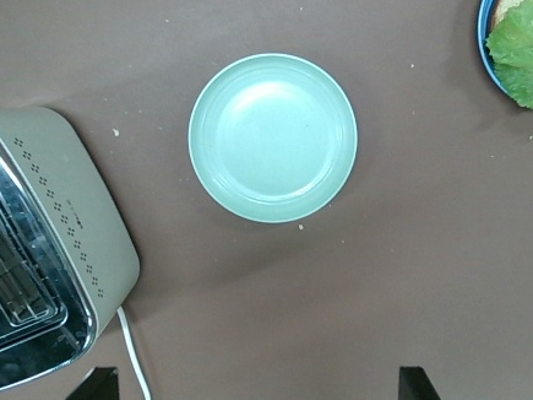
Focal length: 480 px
Question: Relative to the toaster, is a leftward gripper move in the camera view a move toward or away from it?
Answer: toward

Question: I want to add a text label beside the toaster on its side away from the gripper. Should it go to the left or right of the toaster?
Answer: left

